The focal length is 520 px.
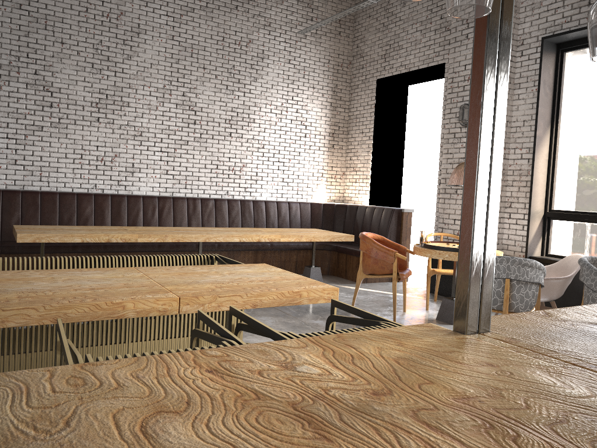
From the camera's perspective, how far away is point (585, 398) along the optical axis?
81cm

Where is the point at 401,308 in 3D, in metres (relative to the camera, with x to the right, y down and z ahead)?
(1.23, 1.13, 6.18)

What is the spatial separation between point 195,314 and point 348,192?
6.02 m

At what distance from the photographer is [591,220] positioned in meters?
5.97

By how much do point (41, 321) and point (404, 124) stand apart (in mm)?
8034

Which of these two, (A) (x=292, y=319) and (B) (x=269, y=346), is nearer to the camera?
(B) (x=269, y=346)

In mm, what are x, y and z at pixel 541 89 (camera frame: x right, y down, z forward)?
(2946, -1502, 6272)

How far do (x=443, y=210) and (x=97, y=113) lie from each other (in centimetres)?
511

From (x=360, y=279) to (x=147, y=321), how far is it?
2.77 meters

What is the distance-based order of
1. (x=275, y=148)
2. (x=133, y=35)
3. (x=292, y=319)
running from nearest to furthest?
(x=292, y=319) < (x=133, y=35) < (x=275, y=148)

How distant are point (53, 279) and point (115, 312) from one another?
2.22 ft

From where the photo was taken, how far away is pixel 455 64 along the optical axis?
23.1ft

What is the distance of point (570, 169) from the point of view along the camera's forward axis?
20.6 feet

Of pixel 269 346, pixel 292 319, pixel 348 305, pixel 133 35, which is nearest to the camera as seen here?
pixel 269 346

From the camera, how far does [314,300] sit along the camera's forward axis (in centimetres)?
308

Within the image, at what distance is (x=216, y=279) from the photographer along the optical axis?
10.6 ft

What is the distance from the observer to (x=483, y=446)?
63 cm

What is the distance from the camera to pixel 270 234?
21.8 ft

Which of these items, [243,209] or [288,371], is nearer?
[288,371]

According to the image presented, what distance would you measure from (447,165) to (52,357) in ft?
17.9

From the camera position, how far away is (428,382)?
2.75 feet

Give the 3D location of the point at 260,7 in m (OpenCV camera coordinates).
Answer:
(-0.64, -3.43, 8.64)
